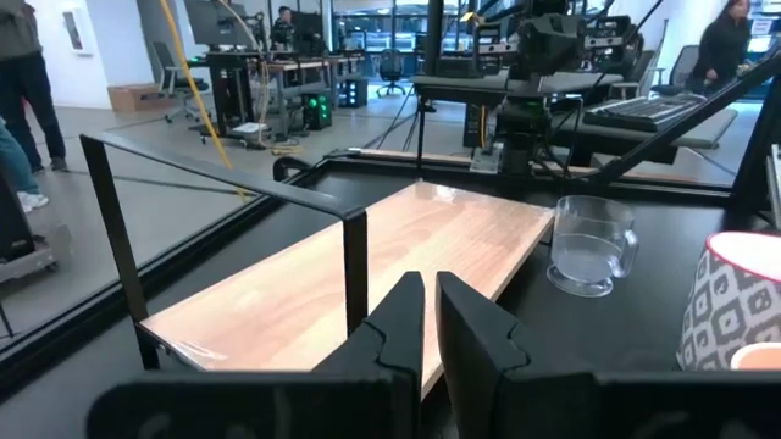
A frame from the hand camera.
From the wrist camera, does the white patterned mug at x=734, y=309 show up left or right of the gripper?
right
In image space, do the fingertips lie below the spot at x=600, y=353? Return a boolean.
false
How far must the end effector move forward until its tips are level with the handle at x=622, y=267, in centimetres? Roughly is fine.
24 centimetres
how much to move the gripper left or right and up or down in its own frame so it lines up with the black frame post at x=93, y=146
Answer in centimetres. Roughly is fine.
left 18 centimetres, up 2 centimetres
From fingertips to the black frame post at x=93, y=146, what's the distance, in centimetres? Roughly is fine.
22 centimetres
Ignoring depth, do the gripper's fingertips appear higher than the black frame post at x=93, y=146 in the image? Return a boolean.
false
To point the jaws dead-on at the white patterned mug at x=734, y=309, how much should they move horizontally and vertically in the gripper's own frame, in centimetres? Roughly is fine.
right 21 centimetres, down 8 centimetres
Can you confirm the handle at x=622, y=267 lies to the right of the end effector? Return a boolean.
true
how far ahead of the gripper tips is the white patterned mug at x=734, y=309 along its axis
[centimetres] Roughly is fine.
12 centimetres
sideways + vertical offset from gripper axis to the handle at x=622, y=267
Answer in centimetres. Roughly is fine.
right 21 centimetres, down 11 centimetres
